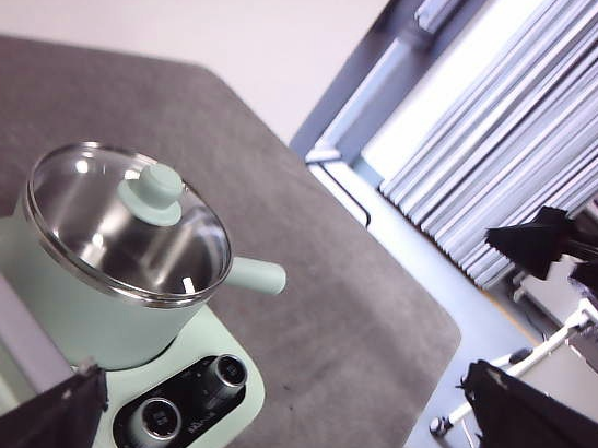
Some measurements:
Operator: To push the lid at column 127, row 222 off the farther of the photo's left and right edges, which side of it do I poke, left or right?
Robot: left
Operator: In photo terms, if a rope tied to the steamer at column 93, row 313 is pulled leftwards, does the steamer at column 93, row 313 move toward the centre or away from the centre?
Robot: away from the centre
